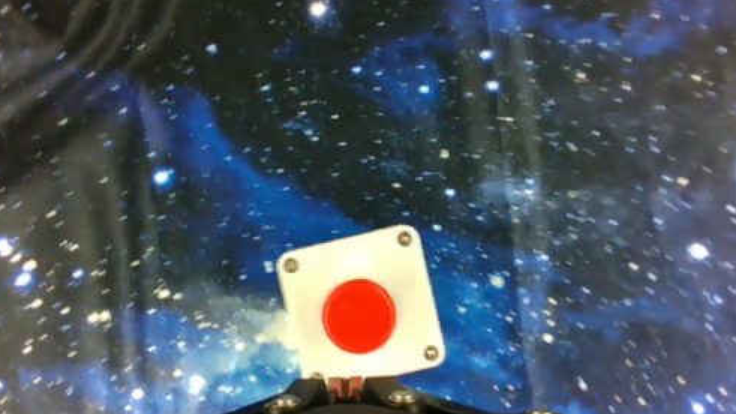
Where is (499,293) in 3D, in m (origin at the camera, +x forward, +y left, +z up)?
(0.403, -0.078, -0.051)

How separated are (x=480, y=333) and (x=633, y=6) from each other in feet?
0.683

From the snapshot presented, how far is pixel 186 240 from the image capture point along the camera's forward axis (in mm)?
405

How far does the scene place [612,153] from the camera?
399 millimetres

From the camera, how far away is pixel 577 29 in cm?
39.7

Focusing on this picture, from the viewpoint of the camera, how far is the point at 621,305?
1.319 ft

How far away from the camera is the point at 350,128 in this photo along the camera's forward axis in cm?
40.1

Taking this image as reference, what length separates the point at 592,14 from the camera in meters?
0.396

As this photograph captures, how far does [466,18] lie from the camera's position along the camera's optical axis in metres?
0.397

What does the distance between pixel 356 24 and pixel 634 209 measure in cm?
19.5

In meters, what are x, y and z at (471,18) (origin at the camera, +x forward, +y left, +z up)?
(0.397, -0.060, 0.109)

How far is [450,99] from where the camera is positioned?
399 millimetres

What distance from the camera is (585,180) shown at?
40.0 centimetres

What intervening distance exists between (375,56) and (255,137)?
8.5 centimetres

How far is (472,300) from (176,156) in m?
0.197

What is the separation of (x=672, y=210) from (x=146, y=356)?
323 mm

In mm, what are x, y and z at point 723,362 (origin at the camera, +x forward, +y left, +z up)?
(402, -208, -91)

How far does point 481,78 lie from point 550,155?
2.37 inches
